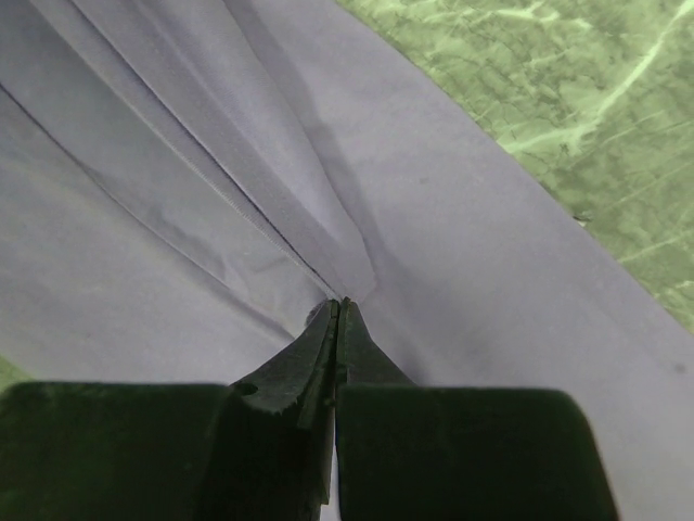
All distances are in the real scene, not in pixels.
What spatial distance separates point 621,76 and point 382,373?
0.185m

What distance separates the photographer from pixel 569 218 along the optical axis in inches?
7.74

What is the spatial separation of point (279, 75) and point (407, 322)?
0.123m

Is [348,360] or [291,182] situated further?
[291,182]

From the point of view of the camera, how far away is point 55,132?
0.174m

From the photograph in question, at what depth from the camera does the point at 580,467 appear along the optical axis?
30 millimetres

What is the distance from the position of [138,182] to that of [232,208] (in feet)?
0.136

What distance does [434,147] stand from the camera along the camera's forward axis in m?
0.187

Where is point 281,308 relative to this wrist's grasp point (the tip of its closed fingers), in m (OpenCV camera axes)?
(-0.027, 0.004, 0.038)

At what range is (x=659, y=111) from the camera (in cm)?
19.2

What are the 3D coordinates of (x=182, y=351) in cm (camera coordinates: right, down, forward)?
(-8.0, 4.3, 19.5)

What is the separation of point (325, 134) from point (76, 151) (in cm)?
10.4

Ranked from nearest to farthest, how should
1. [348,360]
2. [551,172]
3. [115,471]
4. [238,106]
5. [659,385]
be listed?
[115,471]
[348,360]
[238,106]
[551,172]
[659,385]

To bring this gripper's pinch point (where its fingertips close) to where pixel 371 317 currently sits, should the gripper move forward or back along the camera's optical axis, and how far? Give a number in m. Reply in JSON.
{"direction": "forward", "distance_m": 0.048}

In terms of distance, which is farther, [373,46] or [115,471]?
[373,46]

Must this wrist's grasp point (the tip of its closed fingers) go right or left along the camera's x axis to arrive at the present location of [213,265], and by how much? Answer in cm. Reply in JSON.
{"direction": "left", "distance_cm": 5.7}

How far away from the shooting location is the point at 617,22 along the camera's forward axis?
0.183 meters

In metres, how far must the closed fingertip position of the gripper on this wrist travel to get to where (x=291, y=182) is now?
0.063

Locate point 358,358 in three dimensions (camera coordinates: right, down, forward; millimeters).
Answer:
(1, 22, 93)

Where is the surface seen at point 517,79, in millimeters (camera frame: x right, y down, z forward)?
(71, -78, 185)

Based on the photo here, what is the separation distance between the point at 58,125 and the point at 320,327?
147mm

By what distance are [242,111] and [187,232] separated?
0.057 meters

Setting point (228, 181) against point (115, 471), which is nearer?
point (115, 471)

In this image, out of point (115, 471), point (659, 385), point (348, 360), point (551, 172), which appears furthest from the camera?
point (659, 385)

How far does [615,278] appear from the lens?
20.4 cm

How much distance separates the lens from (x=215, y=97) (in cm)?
17.2

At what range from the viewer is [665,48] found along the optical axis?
186 millimetres
